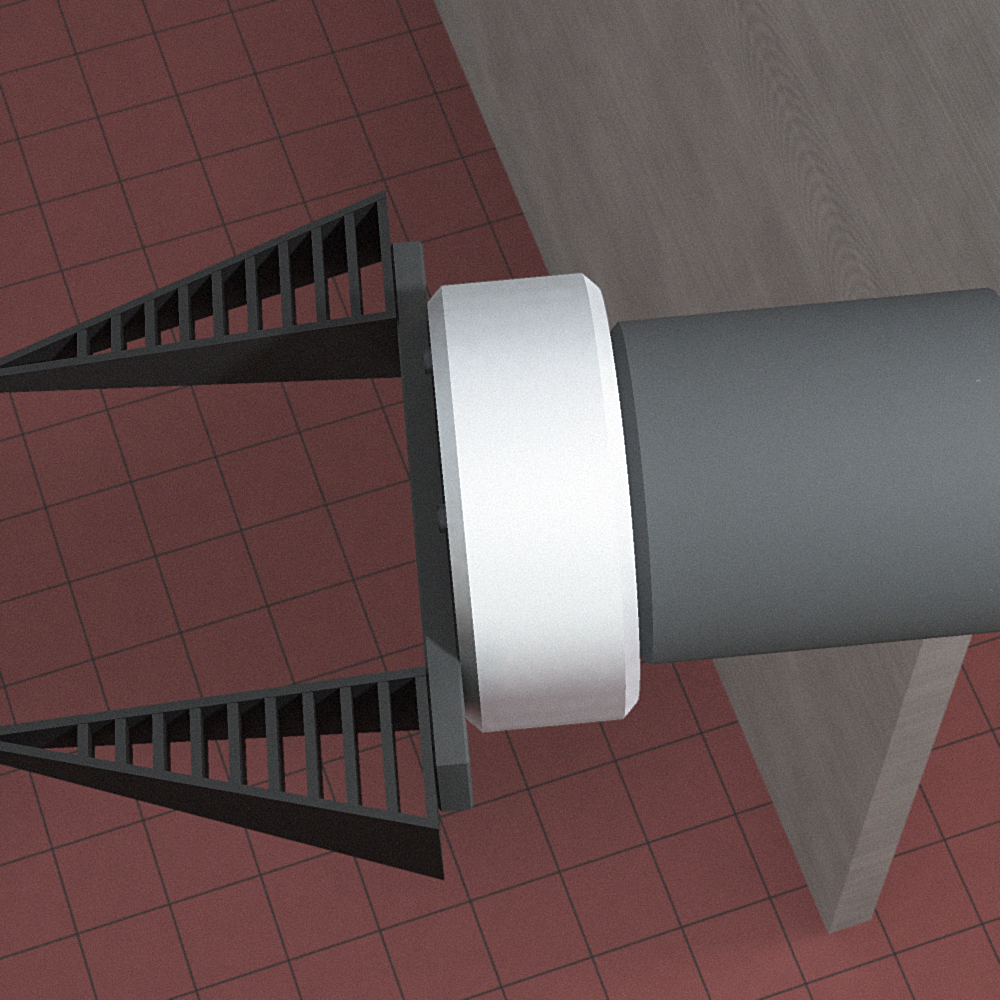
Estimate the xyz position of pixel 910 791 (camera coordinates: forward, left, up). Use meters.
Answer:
(1.131, -0.161, -0.114)

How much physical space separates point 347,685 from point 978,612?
0.11 metres

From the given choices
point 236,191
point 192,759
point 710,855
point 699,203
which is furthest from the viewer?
point 236,191

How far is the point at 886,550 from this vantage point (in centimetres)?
49.1

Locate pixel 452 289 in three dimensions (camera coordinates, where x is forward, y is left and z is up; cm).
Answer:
(50.6, 0.8, 3.7)

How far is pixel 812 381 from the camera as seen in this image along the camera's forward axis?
492mm

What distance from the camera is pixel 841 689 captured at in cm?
111.9

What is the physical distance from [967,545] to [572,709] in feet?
0.24

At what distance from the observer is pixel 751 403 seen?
49.0cm

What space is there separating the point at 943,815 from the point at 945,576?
2.661 ft

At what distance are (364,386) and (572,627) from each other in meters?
0.91

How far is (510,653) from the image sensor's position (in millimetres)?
486

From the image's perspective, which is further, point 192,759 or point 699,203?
point 699,203

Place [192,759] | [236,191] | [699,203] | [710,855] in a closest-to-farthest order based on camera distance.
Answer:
[192,759] < [699,203] < [710,855] < [236,191]

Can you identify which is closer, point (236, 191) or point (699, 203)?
point (699, 203)

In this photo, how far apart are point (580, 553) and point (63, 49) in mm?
1058

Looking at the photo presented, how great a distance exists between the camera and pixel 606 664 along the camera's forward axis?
0.49 meters

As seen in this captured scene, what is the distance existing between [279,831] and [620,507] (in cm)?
7.9

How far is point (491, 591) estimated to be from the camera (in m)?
0.48

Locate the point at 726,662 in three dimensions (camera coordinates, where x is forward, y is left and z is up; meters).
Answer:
(1.295, -0.102, -0.073)

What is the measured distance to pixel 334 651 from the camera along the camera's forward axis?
132.1 centimetres

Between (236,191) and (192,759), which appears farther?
(236,191)

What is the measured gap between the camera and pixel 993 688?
1.32 meters
